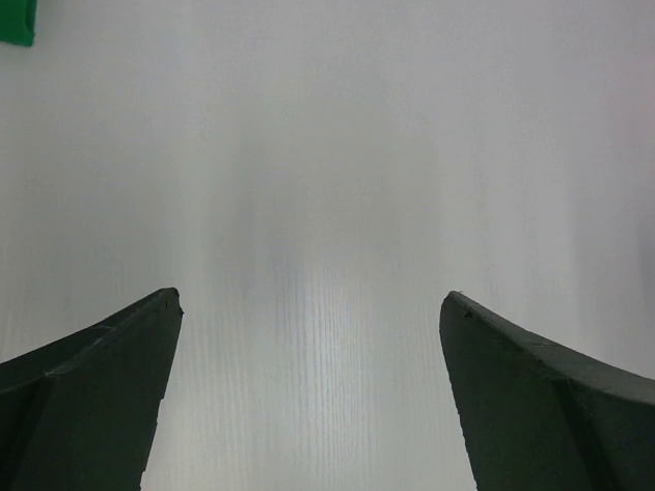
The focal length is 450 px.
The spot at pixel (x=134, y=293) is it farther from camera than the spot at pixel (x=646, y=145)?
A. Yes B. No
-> B. No
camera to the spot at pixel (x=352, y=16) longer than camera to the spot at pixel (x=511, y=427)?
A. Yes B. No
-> A. Yes
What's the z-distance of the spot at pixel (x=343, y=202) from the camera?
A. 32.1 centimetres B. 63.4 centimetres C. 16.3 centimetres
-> A. 32.1 centimetres
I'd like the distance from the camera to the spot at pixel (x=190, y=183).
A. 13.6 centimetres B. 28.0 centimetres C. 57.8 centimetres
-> B. 28.0 centimetres
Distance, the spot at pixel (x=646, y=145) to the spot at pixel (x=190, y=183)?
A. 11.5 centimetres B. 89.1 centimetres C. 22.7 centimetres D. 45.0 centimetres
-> D. 45.0 centimetres
